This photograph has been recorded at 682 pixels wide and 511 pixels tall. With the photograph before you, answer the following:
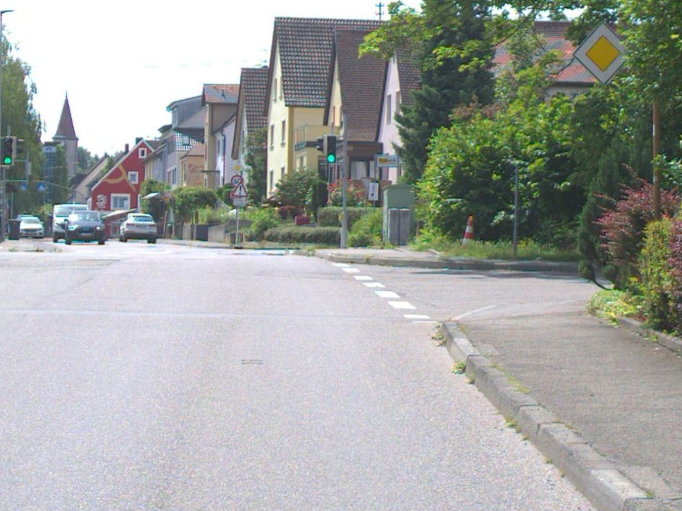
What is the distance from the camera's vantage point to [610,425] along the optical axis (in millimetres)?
13208

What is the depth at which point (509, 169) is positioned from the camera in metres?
52.3

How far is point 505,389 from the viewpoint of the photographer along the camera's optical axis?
16465mm

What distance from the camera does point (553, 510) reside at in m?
10.9

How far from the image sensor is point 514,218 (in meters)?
51.3

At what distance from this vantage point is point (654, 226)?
2209 centimetres

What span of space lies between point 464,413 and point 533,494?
3798mm

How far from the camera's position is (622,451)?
39.4 ft

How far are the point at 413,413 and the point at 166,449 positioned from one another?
101 inches

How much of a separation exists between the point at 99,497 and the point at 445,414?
4.32 meters

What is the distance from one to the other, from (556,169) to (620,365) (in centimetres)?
3388

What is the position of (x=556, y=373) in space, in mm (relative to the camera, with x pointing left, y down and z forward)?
(-1446, 781, 16592)

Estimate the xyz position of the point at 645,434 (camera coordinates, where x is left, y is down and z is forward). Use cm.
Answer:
(-156, 91, 1272)

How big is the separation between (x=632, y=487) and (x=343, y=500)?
1294mm

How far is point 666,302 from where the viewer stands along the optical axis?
22025 mm

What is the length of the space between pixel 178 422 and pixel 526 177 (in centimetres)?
3791

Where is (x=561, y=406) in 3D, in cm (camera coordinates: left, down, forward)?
(-127, 87, 1428)

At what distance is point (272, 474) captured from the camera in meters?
11.9
